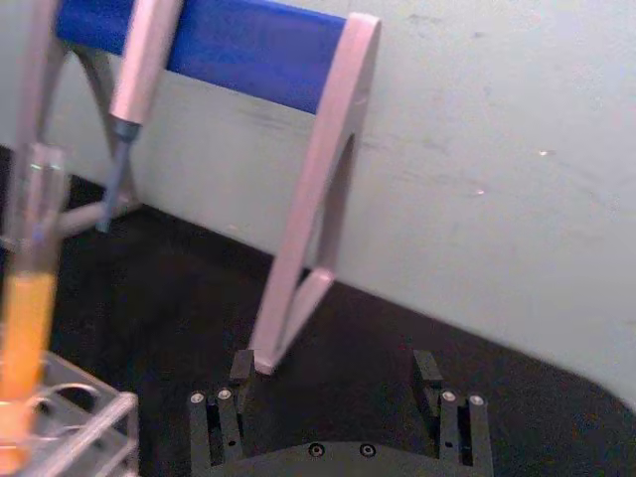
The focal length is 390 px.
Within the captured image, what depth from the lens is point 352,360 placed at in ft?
1.182

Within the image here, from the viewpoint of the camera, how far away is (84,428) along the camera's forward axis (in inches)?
6.96

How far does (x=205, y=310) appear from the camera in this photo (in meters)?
0.375

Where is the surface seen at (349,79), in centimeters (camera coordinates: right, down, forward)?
(2.3, -10.7, 26.4)

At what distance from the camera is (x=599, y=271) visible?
14.79 inches

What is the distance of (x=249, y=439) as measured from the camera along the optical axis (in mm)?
272

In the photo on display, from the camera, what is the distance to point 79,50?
1.217 ft

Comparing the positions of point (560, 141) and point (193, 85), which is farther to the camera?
point (193, 85)

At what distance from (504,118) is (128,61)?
0.318 m

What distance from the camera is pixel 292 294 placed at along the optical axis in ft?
1.001

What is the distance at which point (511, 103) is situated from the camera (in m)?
0.349

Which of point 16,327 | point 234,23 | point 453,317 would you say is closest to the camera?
point 16,327

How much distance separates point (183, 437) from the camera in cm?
26.3

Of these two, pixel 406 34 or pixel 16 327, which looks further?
pixel 406 34

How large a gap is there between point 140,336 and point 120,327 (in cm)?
2.1

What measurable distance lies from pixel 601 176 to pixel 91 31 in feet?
1.513

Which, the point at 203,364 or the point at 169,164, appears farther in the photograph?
the point at 169,164

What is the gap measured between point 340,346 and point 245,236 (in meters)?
0.203

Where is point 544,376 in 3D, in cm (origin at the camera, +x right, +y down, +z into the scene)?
(23.5, 14.1, 39.9)

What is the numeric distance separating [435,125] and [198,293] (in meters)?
0.287

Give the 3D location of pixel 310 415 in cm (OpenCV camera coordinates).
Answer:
(-0.4, 13.6, 29.9)

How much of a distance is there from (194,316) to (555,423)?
0.340 m

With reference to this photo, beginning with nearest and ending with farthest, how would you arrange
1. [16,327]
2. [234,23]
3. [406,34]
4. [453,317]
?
1. [16,327]
2. [234,23]
3. [406,34]
4. [453,317]
